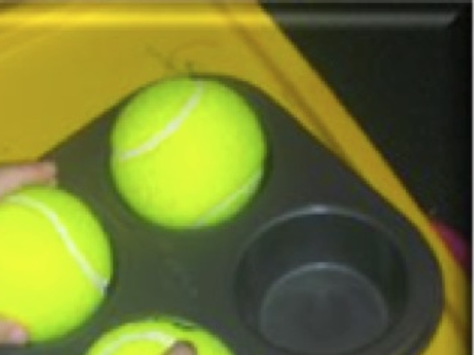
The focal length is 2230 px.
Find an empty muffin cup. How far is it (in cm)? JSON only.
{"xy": [322, 283], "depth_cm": 99.2}
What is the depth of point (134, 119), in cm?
97.0
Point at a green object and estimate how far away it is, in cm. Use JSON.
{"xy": [187, 152], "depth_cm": 95.2}
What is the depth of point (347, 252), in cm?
98.1
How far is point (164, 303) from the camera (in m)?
0.95
